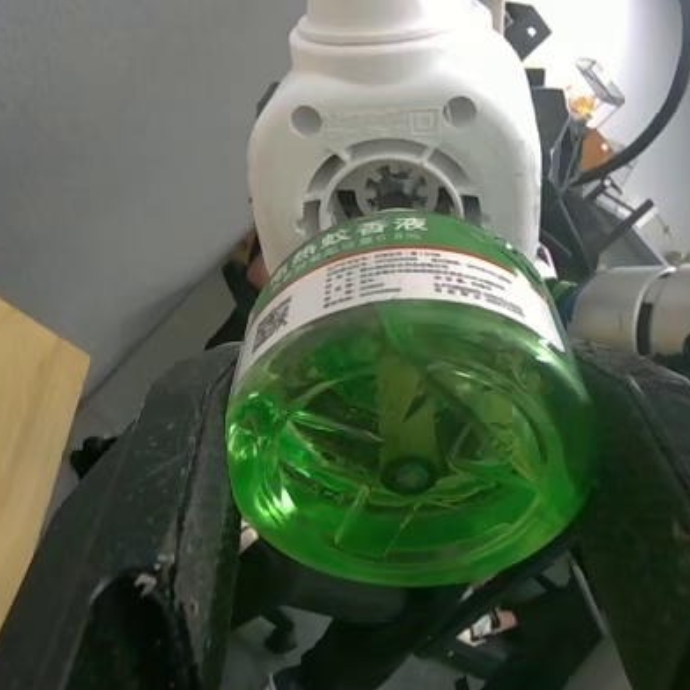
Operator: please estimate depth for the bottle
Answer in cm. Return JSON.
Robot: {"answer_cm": 8.0}
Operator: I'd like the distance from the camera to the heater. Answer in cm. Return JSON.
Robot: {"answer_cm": 11.2}
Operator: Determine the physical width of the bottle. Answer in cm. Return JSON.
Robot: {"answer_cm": 4.0}
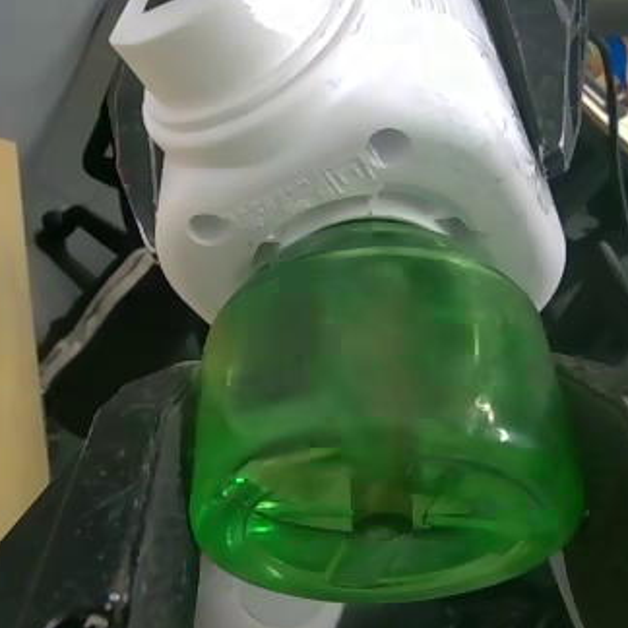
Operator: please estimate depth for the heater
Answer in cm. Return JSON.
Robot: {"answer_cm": 8.6}
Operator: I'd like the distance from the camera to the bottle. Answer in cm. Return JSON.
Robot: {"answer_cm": 7.3}
